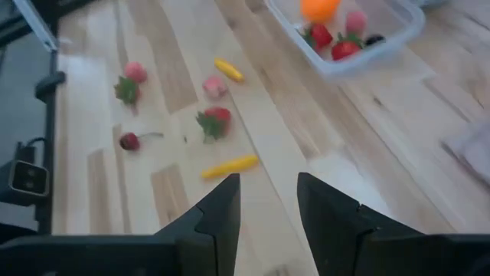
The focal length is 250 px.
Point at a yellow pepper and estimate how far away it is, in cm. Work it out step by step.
Pixel: (247, 161)
Edge pixels: (202, 176), (258, 157)
Span in the image = sqrt((258 - 202)**2 + (176 - 157)**2) = 59 px
Actual span ~ 6.7 cm
Distance from the camera = focal length * actual span / span in the image = 250 * 6.7 / 59 = 28.4 cm
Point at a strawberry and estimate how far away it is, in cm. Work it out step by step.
Pixel: (213, 119)
Edge pixels: (210, 108), (221, 136)
Span in the image = sqrt((221 - 210)**2 + (136 - 108)**2) = 30 px
Actual span ~ 3.7 cm
Distance from the camera = focal length * actual span / span in the image = 250 * 3.7 / 30 = 30.8 cm
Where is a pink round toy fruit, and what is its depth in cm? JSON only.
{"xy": [135, 72], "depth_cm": 37.4}
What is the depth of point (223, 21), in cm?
40.8
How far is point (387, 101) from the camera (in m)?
0.277
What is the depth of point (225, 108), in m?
0.327
